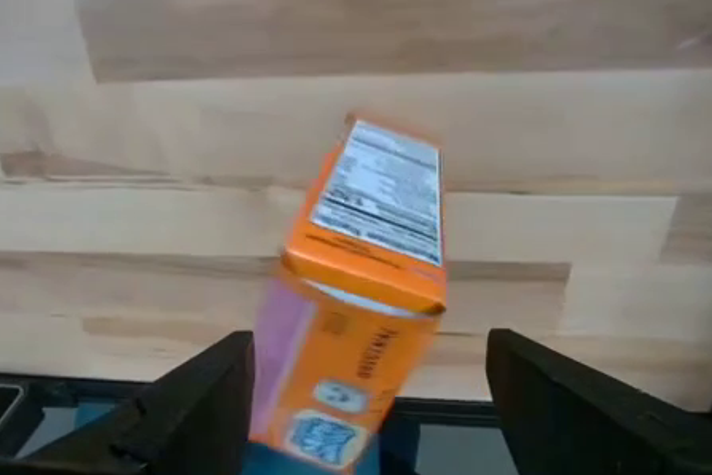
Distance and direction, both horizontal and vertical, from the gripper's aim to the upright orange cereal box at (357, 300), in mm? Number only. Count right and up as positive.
[-4, 5]

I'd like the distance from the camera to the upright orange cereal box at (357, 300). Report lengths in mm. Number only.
122

